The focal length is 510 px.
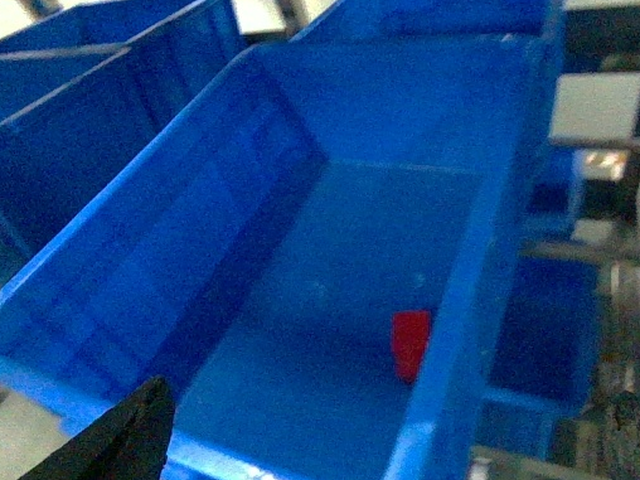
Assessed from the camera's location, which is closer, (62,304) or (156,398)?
(156,398)

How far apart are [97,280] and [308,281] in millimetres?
202

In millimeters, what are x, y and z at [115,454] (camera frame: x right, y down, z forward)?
(-32, 34, 81)

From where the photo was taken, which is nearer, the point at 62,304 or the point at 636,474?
the point at 636,474

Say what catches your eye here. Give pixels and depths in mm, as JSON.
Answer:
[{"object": "blue box", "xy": [83, 309], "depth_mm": 423}, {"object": "red block", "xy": [410, 343], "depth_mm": 408}]

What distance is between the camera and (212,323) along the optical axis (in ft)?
1.718

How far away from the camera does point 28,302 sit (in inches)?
15.13

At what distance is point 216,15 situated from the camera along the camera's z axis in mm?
888

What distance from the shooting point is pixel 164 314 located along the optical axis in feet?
1.642

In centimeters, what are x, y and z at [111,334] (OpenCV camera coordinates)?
(-18.2, 8.3, 44.8)

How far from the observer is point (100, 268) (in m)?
0.435

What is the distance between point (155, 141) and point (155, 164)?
0.024 m

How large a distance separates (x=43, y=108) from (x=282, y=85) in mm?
306

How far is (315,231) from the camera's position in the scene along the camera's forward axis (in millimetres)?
596

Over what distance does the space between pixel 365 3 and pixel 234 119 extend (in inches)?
14.99

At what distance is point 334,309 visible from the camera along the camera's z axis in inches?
19.72

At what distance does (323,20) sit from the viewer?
64.2 cm

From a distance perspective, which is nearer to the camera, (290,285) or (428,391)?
(428,391)
